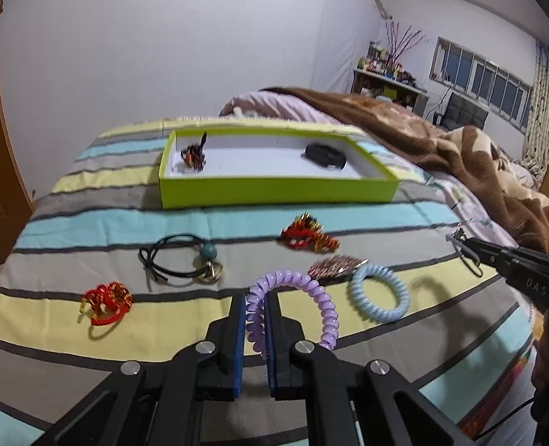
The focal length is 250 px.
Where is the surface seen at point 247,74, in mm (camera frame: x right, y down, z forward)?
(-152, -957, 1365)

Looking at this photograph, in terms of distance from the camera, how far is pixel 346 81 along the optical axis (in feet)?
6.814

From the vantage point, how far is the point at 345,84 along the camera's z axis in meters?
2.100

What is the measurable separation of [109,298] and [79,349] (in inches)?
1.71

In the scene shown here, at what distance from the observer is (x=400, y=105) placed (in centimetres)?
207.2

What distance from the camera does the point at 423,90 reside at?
1.832 metres

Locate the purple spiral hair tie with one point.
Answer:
(296, 304)

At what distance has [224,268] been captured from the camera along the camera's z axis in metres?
0.181

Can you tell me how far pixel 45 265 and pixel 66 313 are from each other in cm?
6.4

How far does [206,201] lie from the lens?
0.229 meters

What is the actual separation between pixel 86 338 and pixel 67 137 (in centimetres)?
124.6

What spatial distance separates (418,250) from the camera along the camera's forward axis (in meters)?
0.234

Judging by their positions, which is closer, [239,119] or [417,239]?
[417,239]

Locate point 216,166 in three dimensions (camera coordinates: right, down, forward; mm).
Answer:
(-73, -73, 301)

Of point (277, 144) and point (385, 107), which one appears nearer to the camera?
point (277, 144)

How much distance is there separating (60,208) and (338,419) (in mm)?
306

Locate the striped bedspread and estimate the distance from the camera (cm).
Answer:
(98, 217), 19.7 cm

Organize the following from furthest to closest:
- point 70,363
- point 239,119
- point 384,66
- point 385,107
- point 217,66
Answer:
point 384,66 → point 217,66 → point 385,107 → point 239,119 → point 70,363

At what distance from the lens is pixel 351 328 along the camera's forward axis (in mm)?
155
